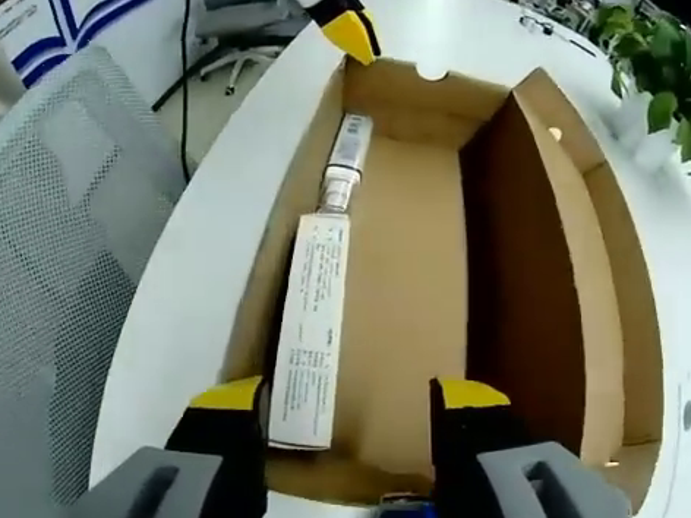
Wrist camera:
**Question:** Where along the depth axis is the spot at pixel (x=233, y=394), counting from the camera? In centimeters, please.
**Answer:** 9.3 cm

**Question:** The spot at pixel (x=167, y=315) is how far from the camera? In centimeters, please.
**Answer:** 19.7 cm

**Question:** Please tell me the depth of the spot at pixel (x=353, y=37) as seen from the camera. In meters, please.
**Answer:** 0.191 m

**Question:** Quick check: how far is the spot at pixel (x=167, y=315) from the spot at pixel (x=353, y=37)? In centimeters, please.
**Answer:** 25.1 cm

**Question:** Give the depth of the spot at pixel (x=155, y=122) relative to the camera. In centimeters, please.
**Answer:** 22.1 cm

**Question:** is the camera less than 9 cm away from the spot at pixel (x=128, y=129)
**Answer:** No

